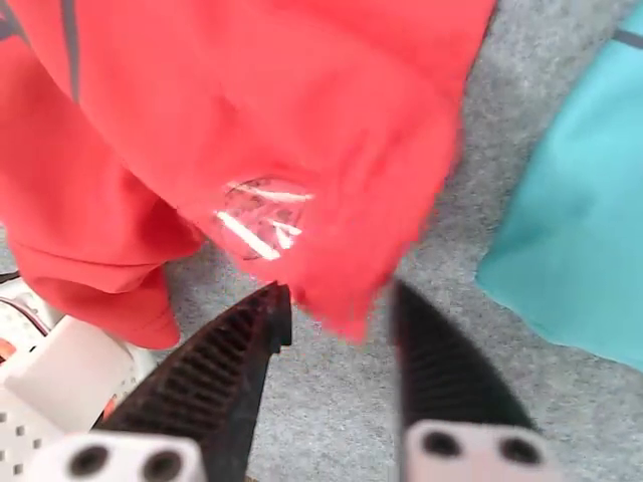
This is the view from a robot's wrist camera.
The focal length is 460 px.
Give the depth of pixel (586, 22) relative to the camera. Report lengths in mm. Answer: 134 mm
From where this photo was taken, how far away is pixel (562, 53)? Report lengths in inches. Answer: 5.5 in
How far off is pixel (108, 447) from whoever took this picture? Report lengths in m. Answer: 0.073 m
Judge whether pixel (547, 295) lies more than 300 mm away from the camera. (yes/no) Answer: no
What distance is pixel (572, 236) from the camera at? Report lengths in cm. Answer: 14.7 cm
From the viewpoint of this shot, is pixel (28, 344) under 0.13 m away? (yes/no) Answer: no
